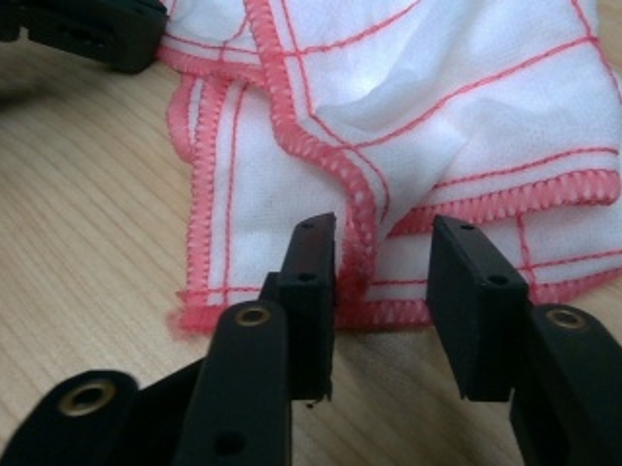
Is the surface at (113,243) nearer to the point the photo was taken from than the surface at (387,303)? no
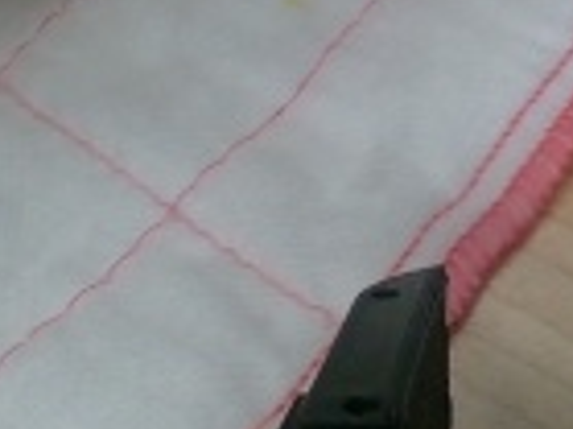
Is the surface at (278,105) nearer to the point the photo was taken from than the surface at (51,393)? no
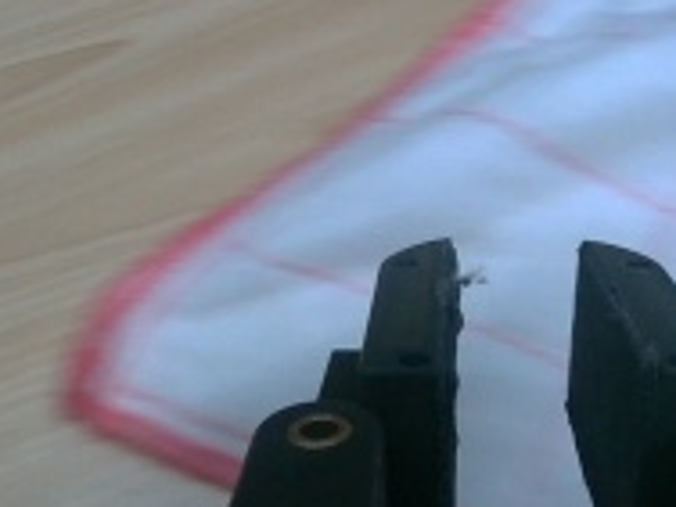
Is the surface at (444,34) nearer to the point the photo was taken from than the surface at (404,264)? no
